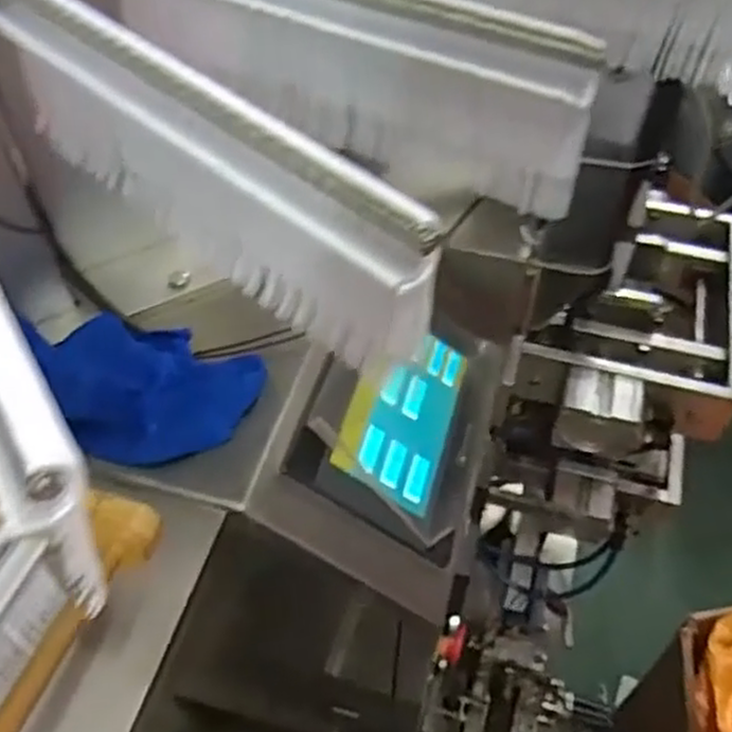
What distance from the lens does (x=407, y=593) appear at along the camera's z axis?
556 millimetres

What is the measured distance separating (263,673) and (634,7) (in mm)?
1073

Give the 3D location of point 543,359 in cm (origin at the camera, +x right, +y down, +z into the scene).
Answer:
(18.2, -0.7, 80.4)

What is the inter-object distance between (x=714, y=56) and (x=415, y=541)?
0.36 metres

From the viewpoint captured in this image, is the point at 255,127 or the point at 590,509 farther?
the point at 590,509

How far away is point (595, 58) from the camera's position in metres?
0.26

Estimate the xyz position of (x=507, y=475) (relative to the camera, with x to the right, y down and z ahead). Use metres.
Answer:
(0.183, 0.141, 1.023)

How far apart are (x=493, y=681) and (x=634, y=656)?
0.65m

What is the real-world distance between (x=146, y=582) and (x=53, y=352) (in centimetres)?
16.6

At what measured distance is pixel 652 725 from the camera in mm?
1114

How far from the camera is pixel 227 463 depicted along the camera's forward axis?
21.03 inches

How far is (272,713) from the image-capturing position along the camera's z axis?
1184mm

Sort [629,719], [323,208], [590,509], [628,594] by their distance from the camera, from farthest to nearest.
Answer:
[628,594]
[629,719]
[590,509]
[323,208]

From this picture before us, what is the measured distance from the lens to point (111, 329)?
52.4 cm

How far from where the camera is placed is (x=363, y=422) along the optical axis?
1.870 feet

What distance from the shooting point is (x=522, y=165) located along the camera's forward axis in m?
0.31

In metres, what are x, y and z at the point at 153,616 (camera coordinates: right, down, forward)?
(-0.124, 0.145, 0.464)

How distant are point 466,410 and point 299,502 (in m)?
0.17

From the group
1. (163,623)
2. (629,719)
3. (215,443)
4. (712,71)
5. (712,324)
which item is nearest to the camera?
(712,71)

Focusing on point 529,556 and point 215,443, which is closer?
point 215,443

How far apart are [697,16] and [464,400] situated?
351mm

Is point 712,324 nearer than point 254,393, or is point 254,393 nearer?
point 254,393

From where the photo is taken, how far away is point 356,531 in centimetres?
54.7
